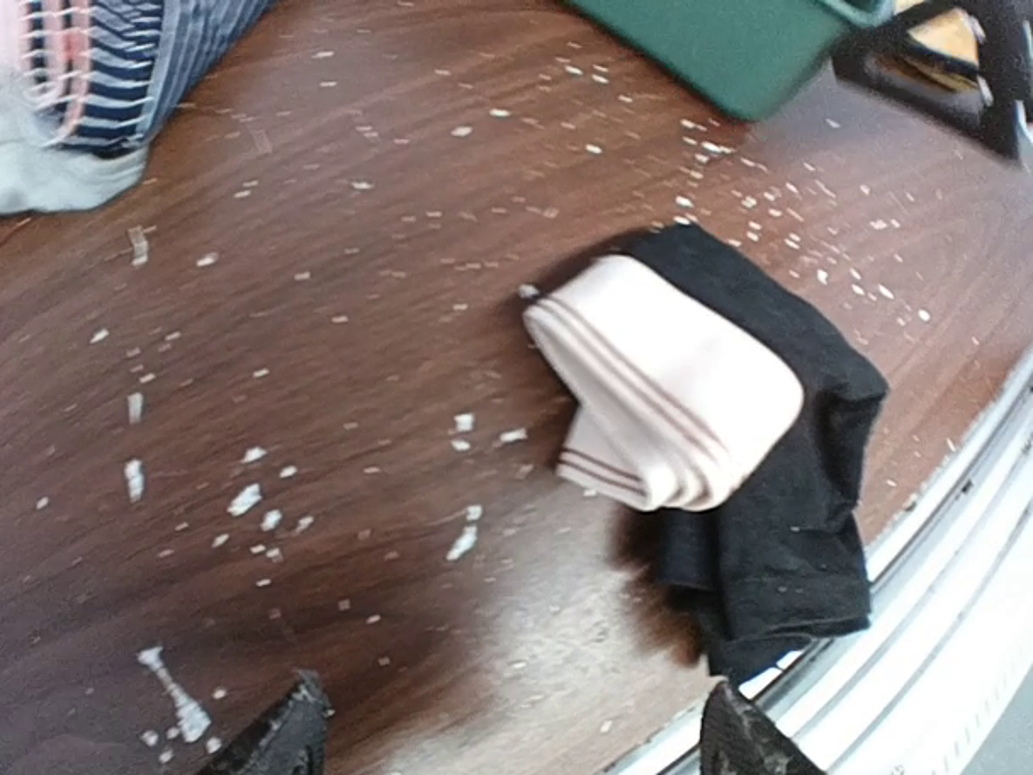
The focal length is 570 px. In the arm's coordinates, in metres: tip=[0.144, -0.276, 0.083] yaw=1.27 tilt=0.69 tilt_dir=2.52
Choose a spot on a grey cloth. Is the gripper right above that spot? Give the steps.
Grey cloth: at (75, 177)
Where the gripper would land: (452, 649)
Gap right in the image ≈ -0.136 m
Gap up in the image ≈ 0.143 m
Image right, in the arm's axes = (cos(yaw), sin(yaw)) = (cos(1.27), sin(1.27)) = (0.296, 0.955)
Image up, in the arm's axes = (-sin(yaw), cos(yaw)) = (-0.955, 0.296)
Move = gap right × image right + gap up × image up = -0.136 × (0.296, 0.955) + 0.143 × (-0.955, 0.296) = (-0.177, -0.088) m
Goal = tip + move = (0.144, -0.276) + (-0.177, -0.088) = (-0.033, -0.364) m
Length of the move = √((-0.177)² + (-0.088)²) = 0.198 m
Lined up (within 0.02 m)? 0.198 ≥ 0.02, so no
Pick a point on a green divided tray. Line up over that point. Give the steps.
Green divided tray: at (748, 51)
Where the gripper would land: (452, 649)
Gap right in the image ≈ 0.113 m
Gap up in the image ≈ 0.227 m
Image right, in the arm's axes = (cos(yaw), sin(yaw)) = (cos(1.27), sin(1.27)) = (0.296, 0.955)
Image up, in the arm's axes = (-sin(yaw), cos(yaw)) = (-0.955, 0.296)
Move = gap right × image right + gap up × image up = 0.113 × (0.296, 0.955) + 0.227 × (-0.955, 0.296) = (-0.183, 0.175) m
Goal = tip + move = (0.144, -0.276) + (-0.183, 0.175) = (-0.039, -0.101) m
Length of the move = √((-0.183)² + 0.175²) = 0.253 m
Already lined up (within 0.02 m)? 0.253 ≥ 0.02, so no
